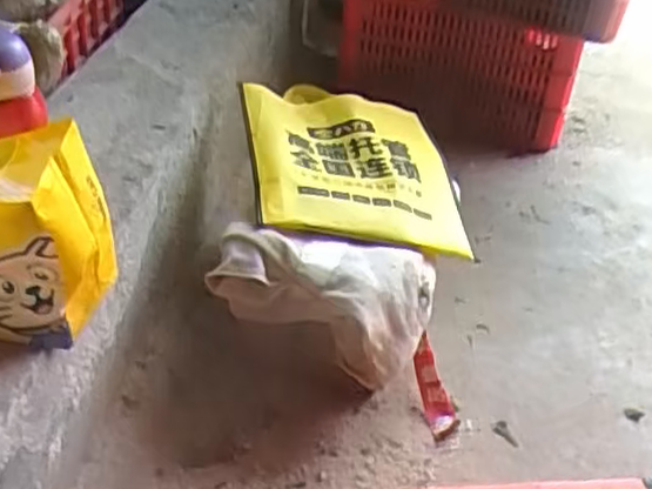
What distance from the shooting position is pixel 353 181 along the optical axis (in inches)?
43.83

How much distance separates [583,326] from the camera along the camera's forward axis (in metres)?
1.240

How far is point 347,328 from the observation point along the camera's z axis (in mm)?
995

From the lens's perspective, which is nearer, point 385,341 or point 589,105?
point 385,341

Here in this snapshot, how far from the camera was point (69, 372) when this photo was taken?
818 mm

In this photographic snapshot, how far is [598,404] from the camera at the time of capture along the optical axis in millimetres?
1104

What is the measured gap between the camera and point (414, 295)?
3.345 feet

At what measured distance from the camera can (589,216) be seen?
151.3 centimetres

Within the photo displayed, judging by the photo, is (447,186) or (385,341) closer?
(385,341)

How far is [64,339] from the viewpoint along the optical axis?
0.766 metres

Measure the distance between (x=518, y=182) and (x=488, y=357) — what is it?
55.4cm

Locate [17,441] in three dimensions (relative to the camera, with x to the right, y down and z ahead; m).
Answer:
(-0.273, 0.174, 0.723)

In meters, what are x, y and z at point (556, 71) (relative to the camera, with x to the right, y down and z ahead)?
(0.483, -0.363, 1.678)

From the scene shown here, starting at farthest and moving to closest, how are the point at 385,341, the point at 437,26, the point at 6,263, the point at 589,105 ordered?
the point at 589,105, the point at 437,26, the point at 385,341, the point at 6,263

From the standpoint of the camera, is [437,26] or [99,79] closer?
[99,79]

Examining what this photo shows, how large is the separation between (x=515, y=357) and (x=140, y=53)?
2.428 feet

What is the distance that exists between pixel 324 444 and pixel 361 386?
0.290ft

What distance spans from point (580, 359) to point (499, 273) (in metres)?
0.220

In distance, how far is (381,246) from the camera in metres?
1.065

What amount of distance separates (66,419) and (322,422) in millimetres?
326

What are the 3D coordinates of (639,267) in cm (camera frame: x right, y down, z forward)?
(55.1, 4.0, 140.1)

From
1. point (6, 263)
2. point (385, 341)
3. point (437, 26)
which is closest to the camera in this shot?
point (6, 263)

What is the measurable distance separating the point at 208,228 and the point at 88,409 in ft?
1.497
